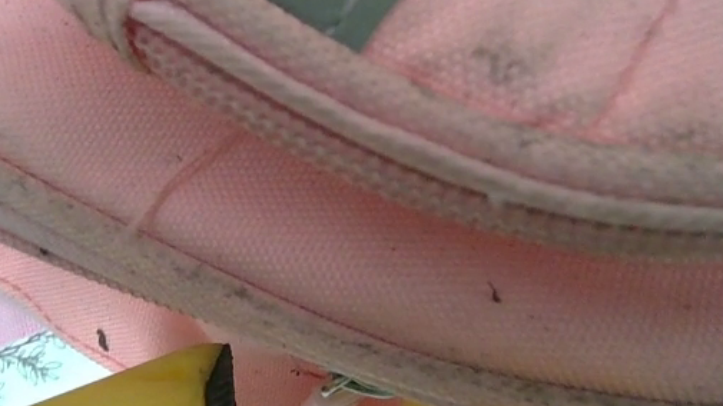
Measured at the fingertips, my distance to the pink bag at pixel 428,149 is 0.056 metres.
